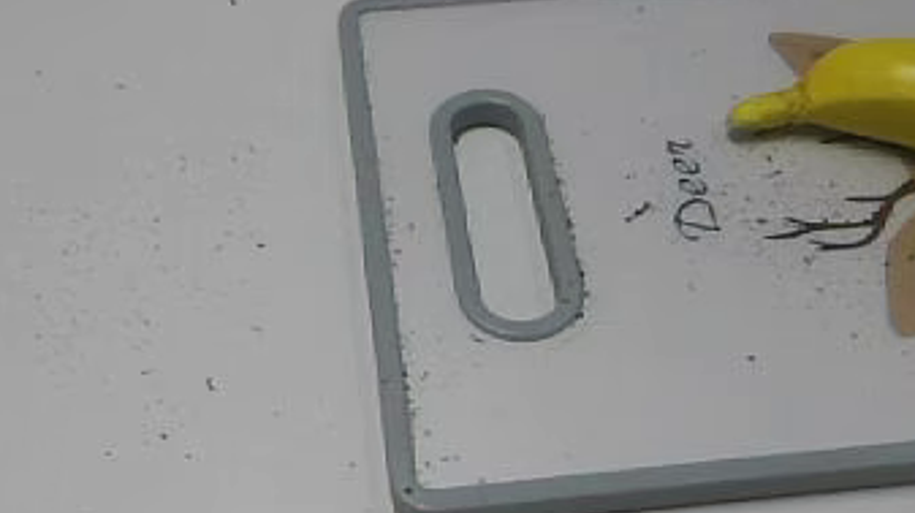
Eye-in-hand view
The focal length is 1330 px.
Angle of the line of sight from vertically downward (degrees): 40°
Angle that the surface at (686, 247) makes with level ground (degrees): 1°
